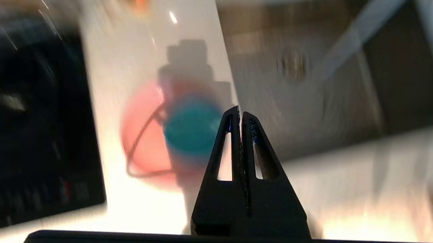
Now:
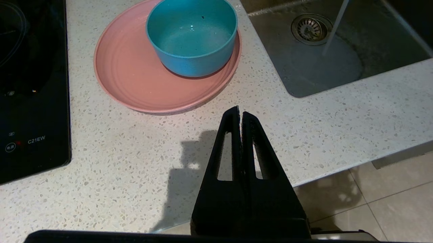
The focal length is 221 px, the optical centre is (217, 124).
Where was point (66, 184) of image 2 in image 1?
[104, 217]
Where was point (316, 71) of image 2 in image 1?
[288, 111]
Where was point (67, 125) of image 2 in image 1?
[102, 175]
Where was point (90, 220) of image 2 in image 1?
out of view
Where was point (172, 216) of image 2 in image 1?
out of view
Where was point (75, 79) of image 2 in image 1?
[104, 137]
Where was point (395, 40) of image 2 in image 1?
[355, 91]
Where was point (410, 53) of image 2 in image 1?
[361, 106]
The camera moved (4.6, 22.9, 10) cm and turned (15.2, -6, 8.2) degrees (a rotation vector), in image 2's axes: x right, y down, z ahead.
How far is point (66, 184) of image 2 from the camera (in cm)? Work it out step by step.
Match in image 1: (104, 217)
Lens distortion: small
Corrected for the turn = (104, 217) rotated by (-15.2, 6, -8.2) degrees = (135, 306)
Disparity in y = 306 - 184 = 122 px
Pixels from centre = 306 - 124 = 182 px
Depth = (focal length * move down - pixels from centre * move ahead) / disparity = (221 * 22.9 - 182 * 10) / 122 = (5060.9 - 1820) / 122 = 3240.9 / 122 = 26.6 cm
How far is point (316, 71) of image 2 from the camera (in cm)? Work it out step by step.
Match in image 1: (288, 111)
Lens distortion: small
Corrected for the turn = (288, 111) rotated by (-15.2, 6, -8.2) degrees = (317, 158)
Disparity in y = 158 - 71 = 87 px
Pixels from centre = 158 - 124 = 34 px
Depth = (focal length * move down - pixels from centre * move ahead) / disparity = (221 * 22.9 - 34 * 10) / 87 = (5060.9 - 340) / 87 = 4720.9 / 87 = 54.3 cm
